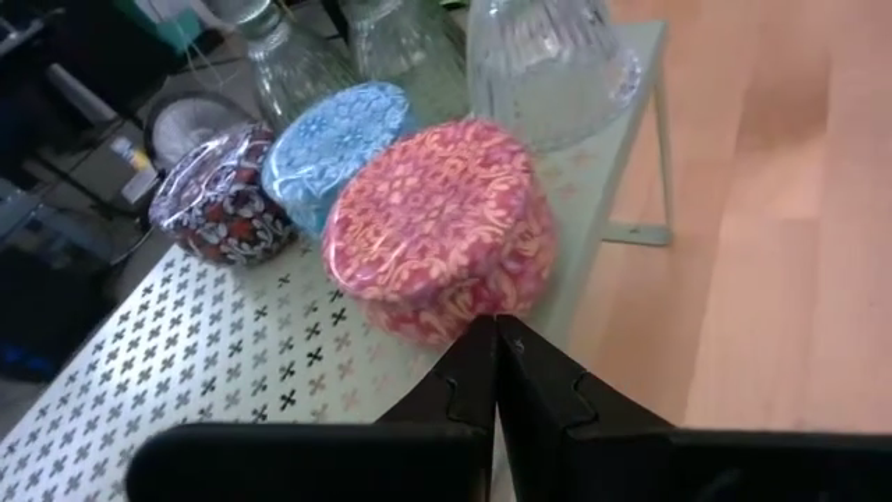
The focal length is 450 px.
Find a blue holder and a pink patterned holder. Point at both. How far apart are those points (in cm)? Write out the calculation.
Blue holder: at (336, 140), depth ~ 16.1 cm
Pink patterned holder: at (439, 230), depth ~ 10.8 cm
Difference in the image plane ~ 5.2 cm
Depth difference = 16.1 - 10.8 = 5.3 cm
Distance = sqrt(difference in the image plane**2 + depth difference**2) = sqrt(5.2**2 + 5.3**2) = 7.4 cm
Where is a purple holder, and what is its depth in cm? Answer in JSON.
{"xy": [216, 202], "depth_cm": 17.3}
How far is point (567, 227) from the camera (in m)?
0.146
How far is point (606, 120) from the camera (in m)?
0.168
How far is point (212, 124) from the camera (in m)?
2.176
